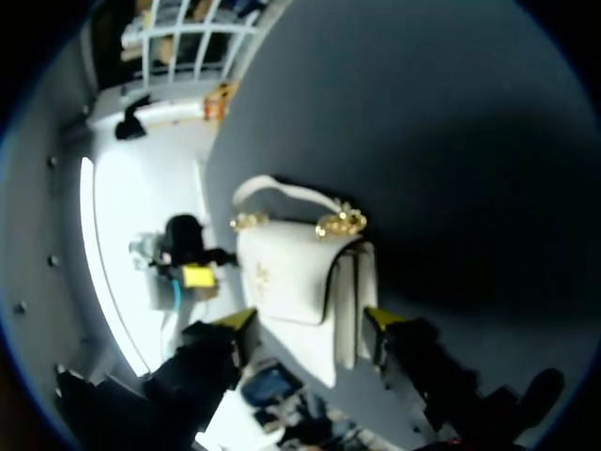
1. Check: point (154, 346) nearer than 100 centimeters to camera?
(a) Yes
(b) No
(b) No
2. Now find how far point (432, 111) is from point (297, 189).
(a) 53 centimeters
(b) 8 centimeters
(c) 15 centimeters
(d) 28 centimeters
(c) 15 centimeters
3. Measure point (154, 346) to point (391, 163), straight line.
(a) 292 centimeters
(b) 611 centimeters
(a) 292 centimeters
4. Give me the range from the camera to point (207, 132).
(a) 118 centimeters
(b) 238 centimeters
(b) 238 centimeters
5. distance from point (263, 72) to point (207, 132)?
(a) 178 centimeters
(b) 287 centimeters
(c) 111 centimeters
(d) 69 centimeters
(b) 287 centimeters
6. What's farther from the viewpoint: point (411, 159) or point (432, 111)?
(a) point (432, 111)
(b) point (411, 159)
(b) point (411, 159)
